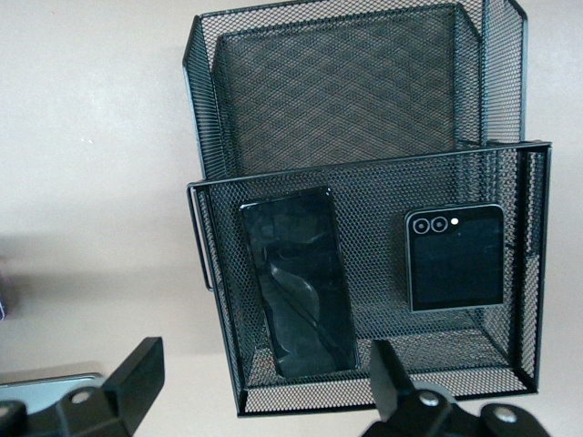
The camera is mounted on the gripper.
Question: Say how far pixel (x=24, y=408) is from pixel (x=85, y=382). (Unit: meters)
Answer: 0.447m

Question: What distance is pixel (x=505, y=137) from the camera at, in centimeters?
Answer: 28.0cm

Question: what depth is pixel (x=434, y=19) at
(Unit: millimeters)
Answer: 353mm

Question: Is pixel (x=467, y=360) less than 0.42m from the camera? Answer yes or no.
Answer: yes

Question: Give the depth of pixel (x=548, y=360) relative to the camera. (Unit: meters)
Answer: 0.445m

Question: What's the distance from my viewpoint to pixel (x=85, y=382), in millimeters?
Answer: 464mm

